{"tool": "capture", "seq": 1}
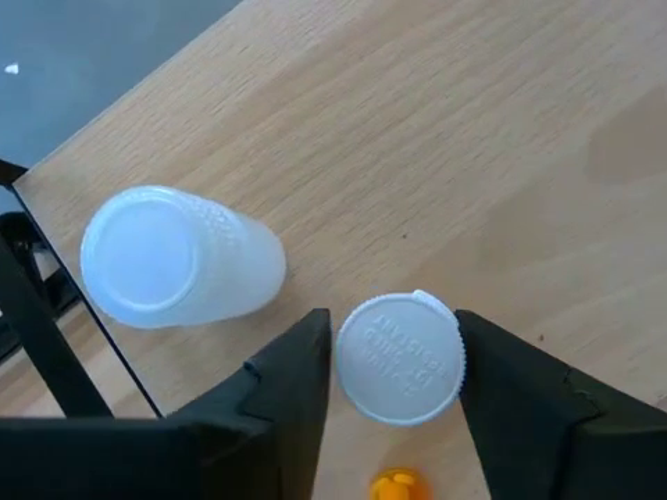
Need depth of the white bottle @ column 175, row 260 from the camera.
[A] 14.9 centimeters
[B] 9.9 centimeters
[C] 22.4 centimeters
B

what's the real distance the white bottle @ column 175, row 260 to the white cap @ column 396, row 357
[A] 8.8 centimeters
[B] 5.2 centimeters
B

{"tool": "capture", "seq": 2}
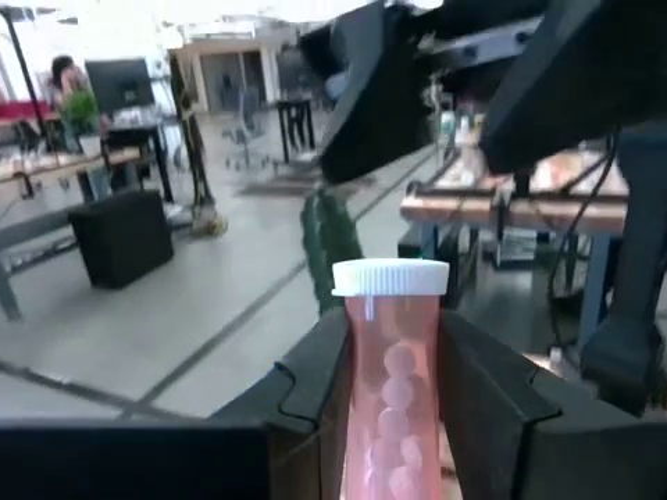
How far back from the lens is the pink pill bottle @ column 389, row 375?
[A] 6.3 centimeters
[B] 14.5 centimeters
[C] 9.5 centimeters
C

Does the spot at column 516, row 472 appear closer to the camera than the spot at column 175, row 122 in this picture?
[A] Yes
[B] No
A

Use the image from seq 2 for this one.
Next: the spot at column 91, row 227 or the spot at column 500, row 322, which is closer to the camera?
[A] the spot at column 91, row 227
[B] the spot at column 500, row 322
B

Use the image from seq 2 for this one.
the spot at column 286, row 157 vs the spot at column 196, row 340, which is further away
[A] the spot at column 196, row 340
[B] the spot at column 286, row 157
B

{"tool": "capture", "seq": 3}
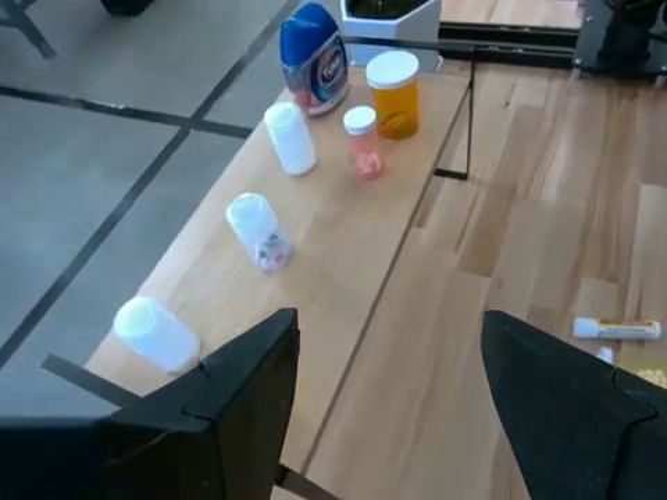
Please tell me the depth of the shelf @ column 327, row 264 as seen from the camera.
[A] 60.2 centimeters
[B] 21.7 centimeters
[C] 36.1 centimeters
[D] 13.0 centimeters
C

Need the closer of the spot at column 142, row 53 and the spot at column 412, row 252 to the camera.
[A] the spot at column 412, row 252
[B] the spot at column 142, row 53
A

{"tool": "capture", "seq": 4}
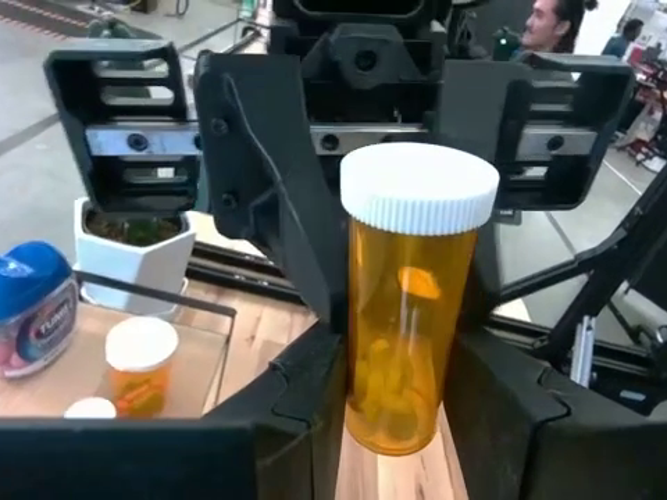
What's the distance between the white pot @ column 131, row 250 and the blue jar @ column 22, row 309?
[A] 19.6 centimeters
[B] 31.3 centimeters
A

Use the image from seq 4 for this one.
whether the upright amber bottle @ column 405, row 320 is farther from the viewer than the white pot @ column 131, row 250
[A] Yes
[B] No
B

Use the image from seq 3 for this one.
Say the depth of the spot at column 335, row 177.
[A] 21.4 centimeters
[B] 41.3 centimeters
B

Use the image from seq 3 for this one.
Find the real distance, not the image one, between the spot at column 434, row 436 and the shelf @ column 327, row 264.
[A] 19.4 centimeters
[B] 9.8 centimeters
A

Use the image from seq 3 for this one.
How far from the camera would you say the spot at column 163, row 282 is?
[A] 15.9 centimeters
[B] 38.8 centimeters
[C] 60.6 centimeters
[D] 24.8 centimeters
B

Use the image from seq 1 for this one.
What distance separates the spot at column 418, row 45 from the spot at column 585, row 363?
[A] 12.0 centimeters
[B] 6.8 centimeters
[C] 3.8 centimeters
A

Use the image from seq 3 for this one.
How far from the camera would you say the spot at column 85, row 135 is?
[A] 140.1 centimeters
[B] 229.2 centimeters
B

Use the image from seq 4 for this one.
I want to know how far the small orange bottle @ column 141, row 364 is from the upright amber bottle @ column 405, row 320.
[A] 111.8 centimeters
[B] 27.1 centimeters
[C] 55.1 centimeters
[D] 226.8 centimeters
B

